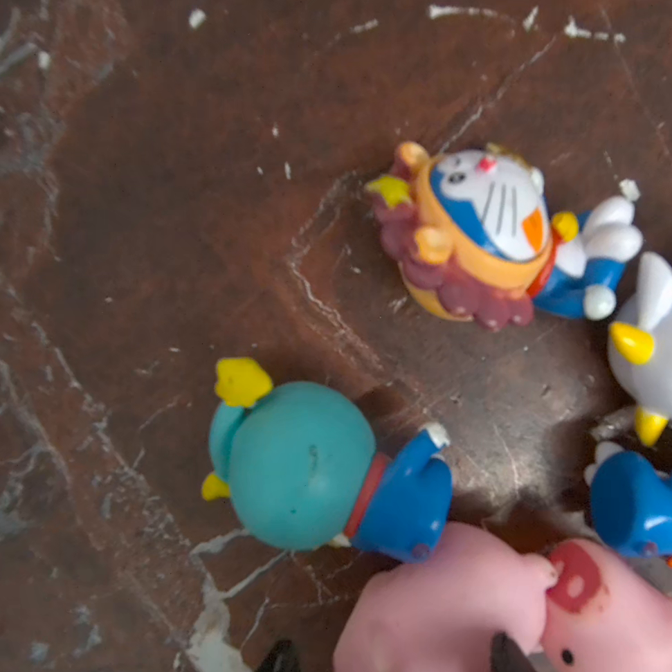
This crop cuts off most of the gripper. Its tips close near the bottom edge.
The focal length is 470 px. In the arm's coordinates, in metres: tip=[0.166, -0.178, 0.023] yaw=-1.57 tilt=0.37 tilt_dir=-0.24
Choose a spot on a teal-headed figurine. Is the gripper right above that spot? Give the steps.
Teal-headed figurine: pixel (300, 463)
Where the gripper would land: (390, 671)
Offset right in the image ≈ -0.016 m
Offset up in the image ≈ 0.041 m
Image right, in the arm's axes = (cos(yaw), sin(yaw)) = (cos(-1.57), sin(-1.57)) = (0.001, -1.000)
Image up, in the arm's axes = (-sin(yaw), cos(yaw)) = (1.000, 0.001)
Move = offset right · image right + offset up · image up = -0.016 · (0.001, -1.000) + 0.041 · (1.000, 0.001) = (0.041, 0.016) m
New position = tip + move = (0.166, -0.178) + (0.041, 0.016) = (0.207, -0.162) m
Length of the move = √(0.041² + 0.016²) = 0.044 m
Lined up (within 0.02 m)? 0.044 ≥ 0.02, so no
